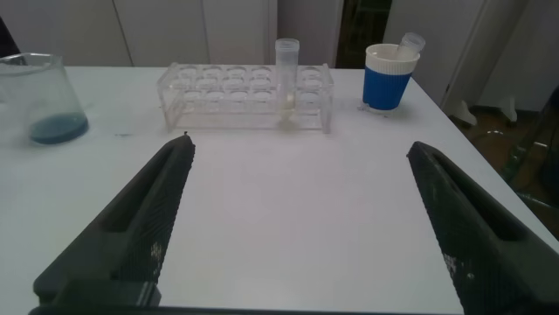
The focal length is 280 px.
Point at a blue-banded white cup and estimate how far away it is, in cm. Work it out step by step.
Pixel: (389, 71)
Endpoints: (388, 110), (393, 45)
Size in pixels = √((393 − 388)² + (110 − 45)²) = 65 px
True size ≈ 10.2 cm
Distance = focal length × true size / size in pixels = 280 × 10.2 / 65 = 43.9 cm
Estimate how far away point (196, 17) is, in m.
1.251
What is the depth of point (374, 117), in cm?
44.8
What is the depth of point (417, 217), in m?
0.293
